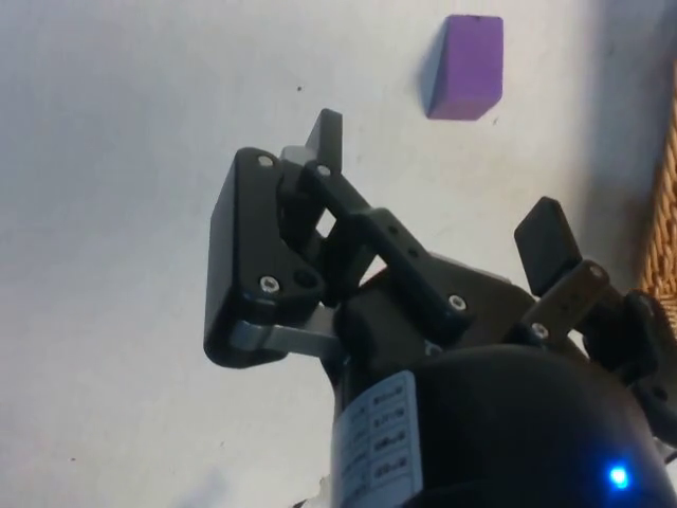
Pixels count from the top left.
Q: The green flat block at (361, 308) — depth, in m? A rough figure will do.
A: no green flat block in view
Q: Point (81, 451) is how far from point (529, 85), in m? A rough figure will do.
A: 0.47 m
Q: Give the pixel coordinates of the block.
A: (465, 66)
